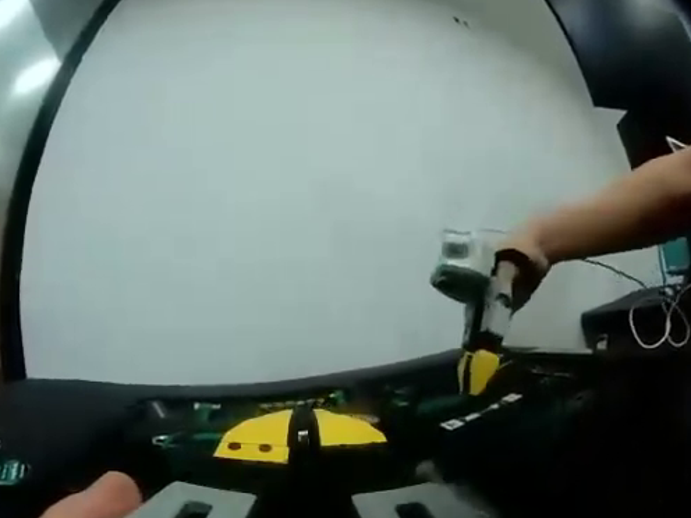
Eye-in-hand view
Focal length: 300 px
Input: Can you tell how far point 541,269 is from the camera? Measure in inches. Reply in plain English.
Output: In this image, the depth of point 541,269 is roughly 12.8 in.
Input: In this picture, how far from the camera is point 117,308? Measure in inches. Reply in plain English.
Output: In camera coordinates, point 117,308 has a depth of 19.1 in.
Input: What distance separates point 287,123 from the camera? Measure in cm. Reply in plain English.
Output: In camera coordinates, point 287,123 has a depth of 68.8 cm.
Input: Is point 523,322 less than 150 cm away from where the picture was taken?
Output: yep
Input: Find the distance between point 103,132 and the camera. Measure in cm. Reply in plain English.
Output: The distance between the lens and point 103,132 is 52.7 cm.
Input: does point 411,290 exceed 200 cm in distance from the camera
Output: nope
